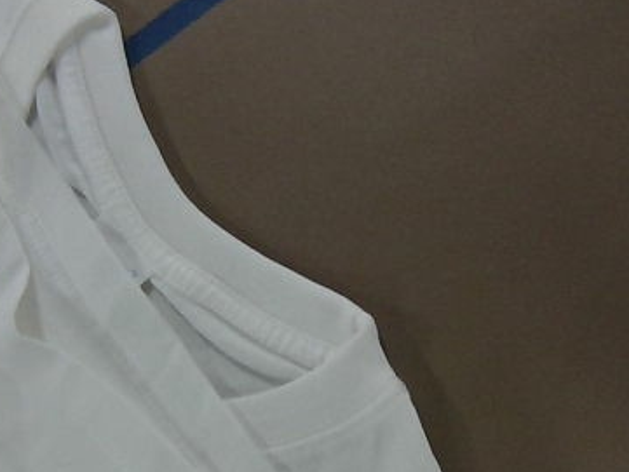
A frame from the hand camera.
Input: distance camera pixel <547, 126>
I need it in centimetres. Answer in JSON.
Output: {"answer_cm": 26.5}
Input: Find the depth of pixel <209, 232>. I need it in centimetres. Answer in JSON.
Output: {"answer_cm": 28.1}
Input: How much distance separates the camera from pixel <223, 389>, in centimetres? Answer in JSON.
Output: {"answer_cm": 27.9}
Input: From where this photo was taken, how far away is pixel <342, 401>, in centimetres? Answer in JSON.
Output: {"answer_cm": 26.8}
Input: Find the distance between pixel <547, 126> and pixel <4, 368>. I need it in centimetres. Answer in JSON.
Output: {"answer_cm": 21.3}
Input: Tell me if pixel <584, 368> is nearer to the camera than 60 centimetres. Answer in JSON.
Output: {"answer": true}
